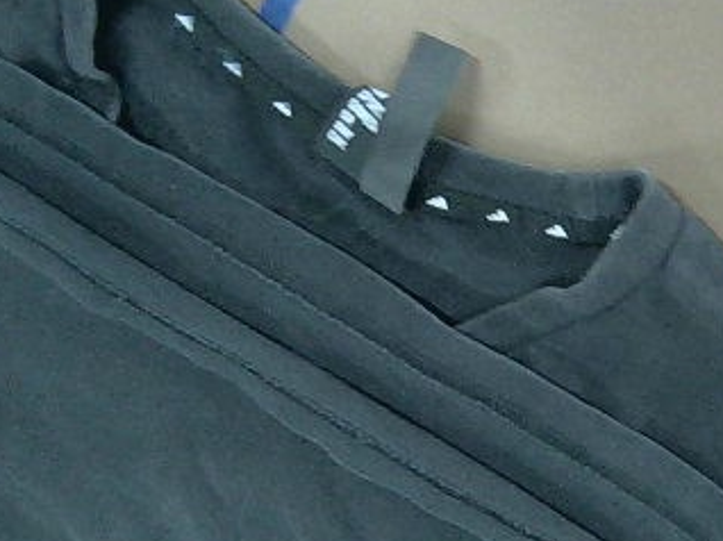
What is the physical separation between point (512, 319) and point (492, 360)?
16mm

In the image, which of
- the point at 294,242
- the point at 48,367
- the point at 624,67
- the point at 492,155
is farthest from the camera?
the point at 48,367

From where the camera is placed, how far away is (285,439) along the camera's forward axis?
38.9 cm

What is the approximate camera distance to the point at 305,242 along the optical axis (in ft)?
1.166

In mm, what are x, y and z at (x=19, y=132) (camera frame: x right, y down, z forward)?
(-120, -48, 383)

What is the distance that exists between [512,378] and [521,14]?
0.113 meters

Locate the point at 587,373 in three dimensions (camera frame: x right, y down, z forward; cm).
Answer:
(7.2, 3.3, 33.2)

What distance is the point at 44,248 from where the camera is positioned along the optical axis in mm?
399

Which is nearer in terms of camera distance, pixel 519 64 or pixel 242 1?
pixel 519 64

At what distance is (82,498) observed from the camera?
1.453 ft

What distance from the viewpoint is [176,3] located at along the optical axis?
1.098ft

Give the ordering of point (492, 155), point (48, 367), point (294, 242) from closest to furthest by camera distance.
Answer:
point (492, 155), point (294, 242), point (48, 367)

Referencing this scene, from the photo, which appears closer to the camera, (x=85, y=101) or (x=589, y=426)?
(x=589, y=426)

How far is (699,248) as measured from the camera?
30.0cm

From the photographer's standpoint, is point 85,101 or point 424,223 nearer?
point 424,223

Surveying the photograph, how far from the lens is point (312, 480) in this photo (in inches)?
15.42

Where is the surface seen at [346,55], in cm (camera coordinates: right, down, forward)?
(-0.4, -6.5, 32.6)

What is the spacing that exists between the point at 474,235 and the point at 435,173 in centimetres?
2.3

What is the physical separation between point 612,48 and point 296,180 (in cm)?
10.9

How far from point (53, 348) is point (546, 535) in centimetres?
20.2

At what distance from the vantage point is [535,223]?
12.71 inches

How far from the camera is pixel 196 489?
416 mm

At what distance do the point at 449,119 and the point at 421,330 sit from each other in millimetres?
72
